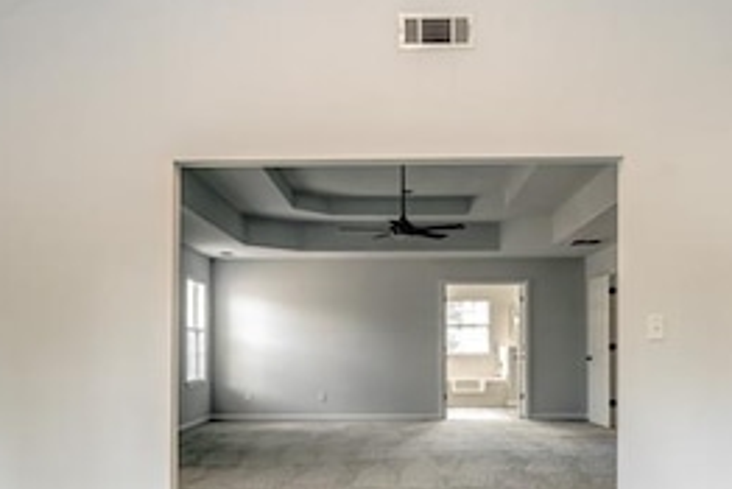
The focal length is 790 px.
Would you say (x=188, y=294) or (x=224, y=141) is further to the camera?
(x=188, y=294)

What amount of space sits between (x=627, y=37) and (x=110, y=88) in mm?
2573

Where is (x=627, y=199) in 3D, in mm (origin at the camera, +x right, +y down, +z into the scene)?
(1310, -213, 3910)

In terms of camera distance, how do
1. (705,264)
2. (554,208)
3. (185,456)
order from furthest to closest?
1. (554,208)
2. (185,456)
3. (705,264)

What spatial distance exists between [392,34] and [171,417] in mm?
2181

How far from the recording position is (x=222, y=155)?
3.97 metres

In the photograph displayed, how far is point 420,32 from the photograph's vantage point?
3.95 meters

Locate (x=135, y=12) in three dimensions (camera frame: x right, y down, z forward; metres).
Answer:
(-1.13, -1.13, 4.03)

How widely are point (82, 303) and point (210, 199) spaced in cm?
451

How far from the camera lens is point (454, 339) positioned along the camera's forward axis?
14764 mm

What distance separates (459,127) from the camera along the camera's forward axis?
3925mm

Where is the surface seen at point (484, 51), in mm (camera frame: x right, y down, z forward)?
(595, -940, 3953)

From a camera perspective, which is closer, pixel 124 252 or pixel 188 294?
pixel 124 252

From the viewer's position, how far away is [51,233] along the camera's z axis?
156 inches

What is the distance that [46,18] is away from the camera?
403 centimetres

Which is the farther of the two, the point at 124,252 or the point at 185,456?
the point at 185,456

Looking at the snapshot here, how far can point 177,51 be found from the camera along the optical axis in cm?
402

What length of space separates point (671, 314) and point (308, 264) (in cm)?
767

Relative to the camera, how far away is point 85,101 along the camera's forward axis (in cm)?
401

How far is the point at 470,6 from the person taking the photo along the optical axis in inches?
156

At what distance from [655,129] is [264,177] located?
4.28 meters

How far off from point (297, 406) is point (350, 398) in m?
0.75

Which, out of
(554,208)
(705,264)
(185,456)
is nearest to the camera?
(705,264)
